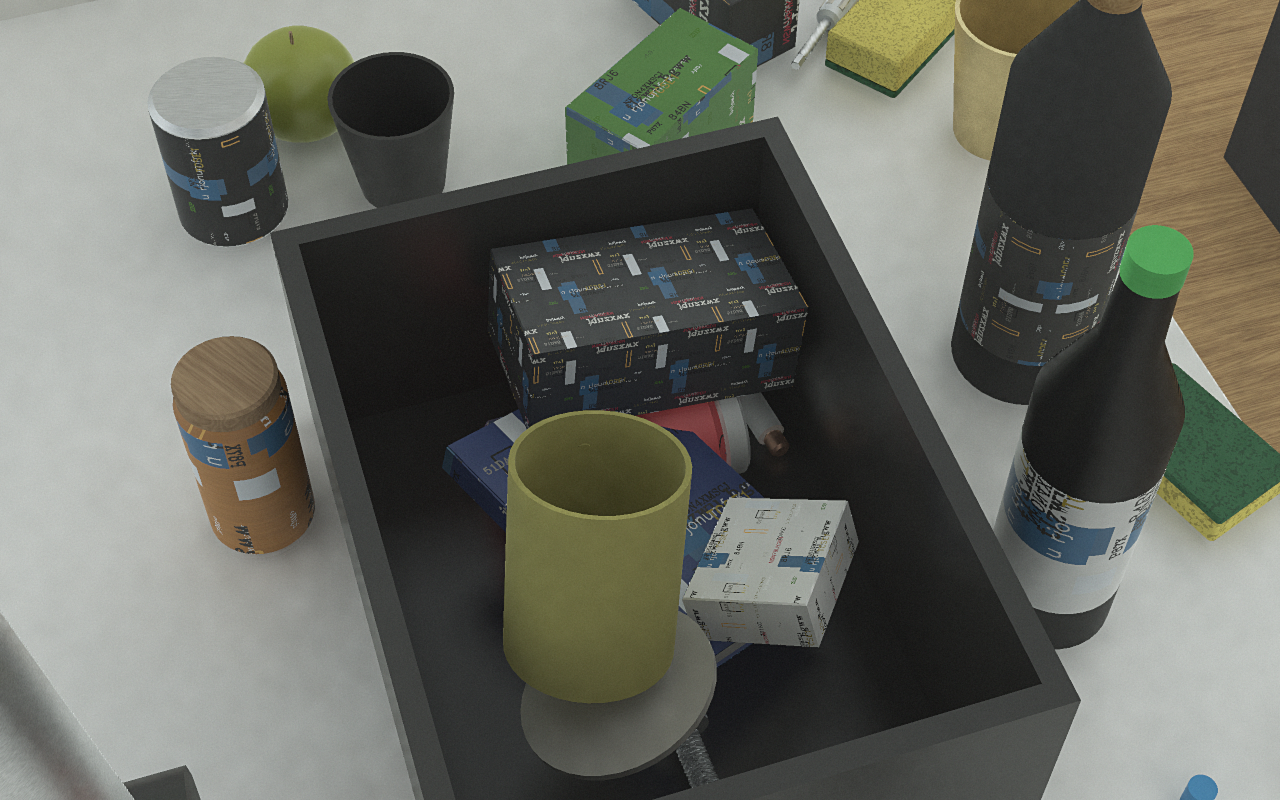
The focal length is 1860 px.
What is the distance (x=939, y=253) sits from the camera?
4.098 ft

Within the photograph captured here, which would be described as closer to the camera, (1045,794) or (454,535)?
(1045,794)

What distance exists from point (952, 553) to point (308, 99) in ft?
1.871

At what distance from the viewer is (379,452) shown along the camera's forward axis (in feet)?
3.757

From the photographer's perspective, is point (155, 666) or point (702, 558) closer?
point (702, 558)

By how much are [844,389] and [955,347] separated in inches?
6.54

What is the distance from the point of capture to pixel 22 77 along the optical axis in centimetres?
134.9

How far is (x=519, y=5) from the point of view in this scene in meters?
1.398

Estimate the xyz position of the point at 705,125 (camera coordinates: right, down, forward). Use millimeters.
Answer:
(44, -186, 1258)

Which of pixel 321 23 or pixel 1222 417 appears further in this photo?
pixel 321 23

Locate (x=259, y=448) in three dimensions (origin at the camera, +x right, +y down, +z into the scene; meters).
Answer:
(-0.209, 0.027, 1.021)

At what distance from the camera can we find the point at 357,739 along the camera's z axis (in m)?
1.031

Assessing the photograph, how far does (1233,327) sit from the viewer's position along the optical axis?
94.12 inches

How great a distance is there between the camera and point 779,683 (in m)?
1.050

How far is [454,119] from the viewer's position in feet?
4.345

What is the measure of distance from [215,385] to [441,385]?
18.7 centimetres

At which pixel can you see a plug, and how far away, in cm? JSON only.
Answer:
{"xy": [764, 423], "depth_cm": 113.8}

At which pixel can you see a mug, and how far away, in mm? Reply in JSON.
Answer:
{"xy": [593, 568], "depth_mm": 852}

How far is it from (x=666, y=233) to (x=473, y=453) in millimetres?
174
